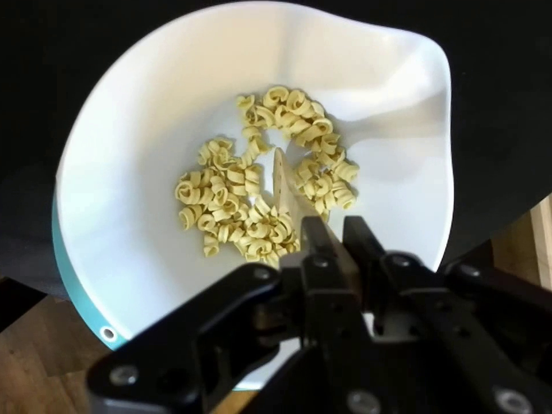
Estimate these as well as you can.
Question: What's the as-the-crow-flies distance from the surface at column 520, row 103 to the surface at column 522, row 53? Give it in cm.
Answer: ~4.6 cm

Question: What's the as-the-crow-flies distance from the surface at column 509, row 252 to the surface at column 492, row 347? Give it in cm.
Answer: ~146.3 cm

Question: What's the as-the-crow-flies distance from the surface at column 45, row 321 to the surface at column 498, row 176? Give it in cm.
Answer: ~166.3 cm

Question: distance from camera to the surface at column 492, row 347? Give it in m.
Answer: ~0.085 m

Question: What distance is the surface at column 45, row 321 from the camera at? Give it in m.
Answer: ~1.586 m

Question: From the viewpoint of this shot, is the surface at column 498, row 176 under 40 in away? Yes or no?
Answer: Yes

